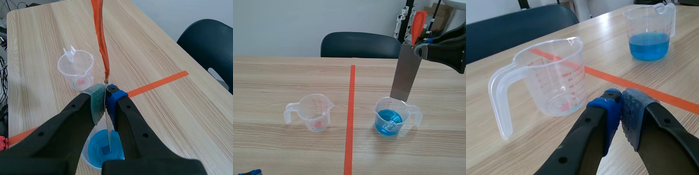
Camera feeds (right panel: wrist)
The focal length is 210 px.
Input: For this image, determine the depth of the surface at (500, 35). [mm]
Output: 686 mm
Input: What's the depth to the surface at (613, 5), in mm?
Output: 2621 mm
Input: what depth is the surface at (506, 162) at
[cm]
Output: 23.8 cm
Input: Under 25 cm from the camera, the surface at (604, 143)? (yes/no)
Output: yes
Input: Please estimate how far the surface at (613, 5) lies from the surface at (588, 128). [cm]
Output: 276.6 cm
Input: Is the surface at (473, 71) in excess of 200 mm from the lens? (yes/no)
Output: yes
